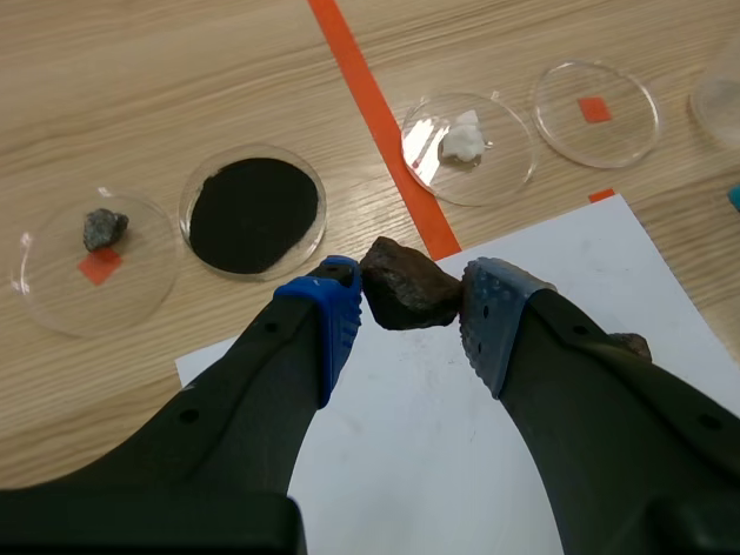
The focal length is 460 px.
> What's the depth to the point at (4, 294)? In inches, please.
10.4 in
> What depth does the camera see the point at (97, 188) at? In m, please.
0.291 m
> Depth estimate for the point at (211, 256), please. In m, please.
0.275 m
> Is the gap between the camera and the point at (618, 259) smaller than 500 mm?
yes
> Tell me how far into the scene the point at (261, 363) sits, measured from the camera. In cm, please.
9.1 cm
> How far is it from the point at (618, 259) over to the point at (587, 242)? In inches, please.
0.8 in
